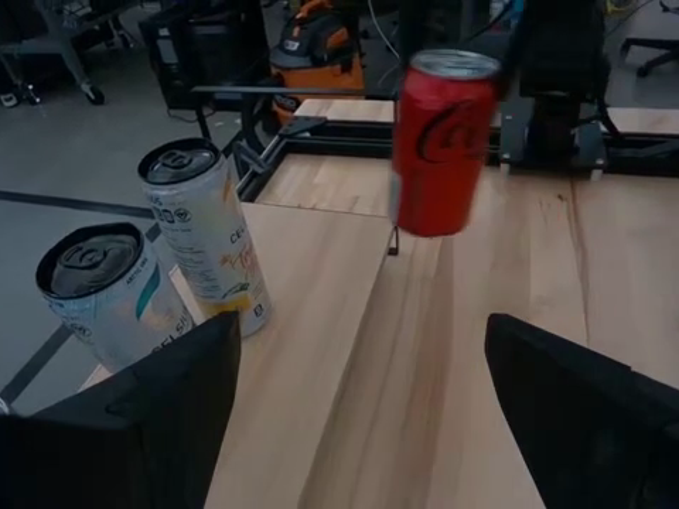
> The red can seen at (449,96): how far in front of the fingers, along the direction the hand points? Answer in a sentence.
In the pointing direction, the distance still to close between the jaws and the red can seen at (449,96) is 19.6 cm.
> How big is the sideways gap from the hand to the red can seen at (449,96), and which way? Answer in a sentence.
The TCP must translate sideways to align with the red can seen at (449,96), by 5.8 cm right.
> Using the camera on my hand, how far up or down is the red can seen at (449,96) from where I point? Answer in a sentence.
In the gripper's frame, the red can seen at (449,96) sits relative to its pointing line, up or down, at 5.4 cm up.
